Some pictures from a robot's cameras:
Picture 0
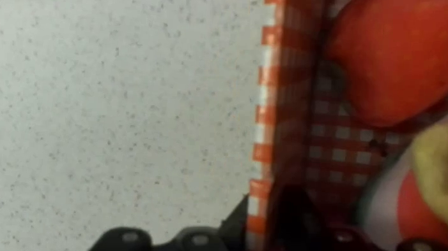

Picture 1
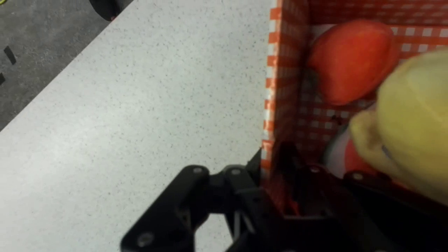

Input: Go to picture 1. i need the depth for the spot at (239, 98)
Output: 24 cm
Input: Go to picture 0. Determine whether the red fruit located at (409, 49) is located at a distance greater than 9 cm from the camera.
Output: yes
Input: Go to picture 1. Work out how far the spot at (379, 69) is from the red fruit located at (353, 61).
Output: 2 cm
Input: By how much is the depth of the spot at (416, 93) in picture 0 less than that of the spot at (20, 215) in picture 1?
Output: 19 cm
